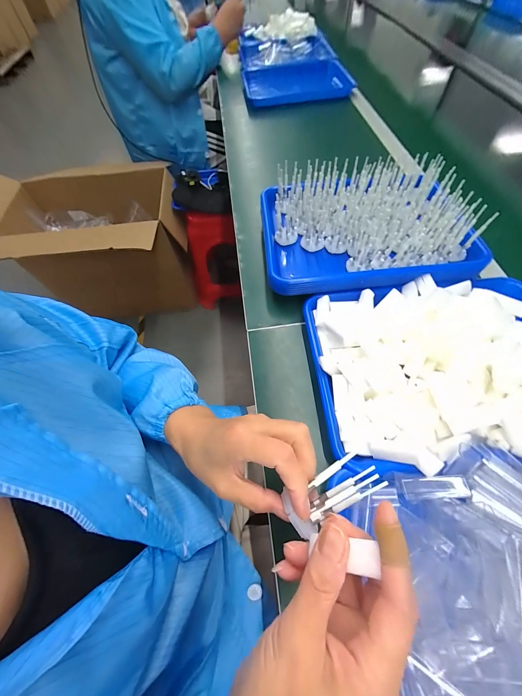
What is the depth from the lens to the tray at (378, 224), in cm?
43.1
